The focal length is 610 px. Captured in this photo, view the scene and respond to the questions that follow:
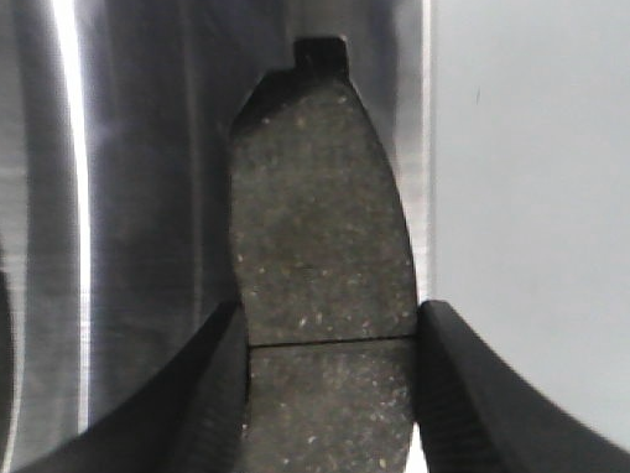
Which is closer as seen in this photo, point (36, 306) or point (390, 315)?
point (390, 315)

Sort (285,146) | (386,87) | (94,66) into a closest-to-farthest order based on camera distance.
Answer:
1. (285,146)
2. (94,66)
3. (386,87)

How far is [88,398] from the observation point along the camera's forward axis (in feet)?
0.491

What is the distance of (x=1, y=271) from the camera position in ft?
0.465

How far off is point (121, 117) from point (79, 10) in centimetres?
2.4

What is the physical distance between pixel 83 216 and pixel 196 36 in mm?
48

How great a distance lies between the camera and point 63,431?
15.0cm

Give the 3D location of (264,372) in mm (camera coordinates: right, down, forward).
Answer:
(-9, 24, 110)

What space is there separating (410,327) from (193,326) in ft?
0.191

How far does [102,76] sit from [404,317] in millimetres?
82

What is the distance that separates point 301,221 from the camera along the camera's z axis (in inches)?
4.28

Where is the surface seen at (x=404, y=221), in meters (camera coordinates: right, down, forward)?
(0.016, -0.003, 0.112)

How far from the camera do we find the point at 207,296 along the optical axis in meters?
0.147

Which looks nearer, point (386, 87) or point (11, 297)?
point (11, 297)

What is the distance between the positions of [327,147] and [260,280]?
26 millimetres

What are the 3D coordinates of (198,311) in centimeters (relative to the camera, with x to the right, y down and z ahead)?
(-2.7, 1.8, 14.7)

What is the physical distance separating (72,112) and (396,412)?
0.303 ft

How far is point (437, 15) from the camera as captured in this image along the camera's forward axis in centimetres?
17.9

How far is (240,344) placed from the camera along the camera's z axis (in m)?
0.106

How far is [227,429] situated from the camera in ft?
0.322

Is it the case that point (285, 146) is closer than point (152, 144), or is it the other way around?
point (285, 146)

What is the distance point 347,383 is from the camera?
111mm

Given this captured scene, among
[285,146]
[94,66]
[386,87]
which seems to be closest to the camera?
[285,146]
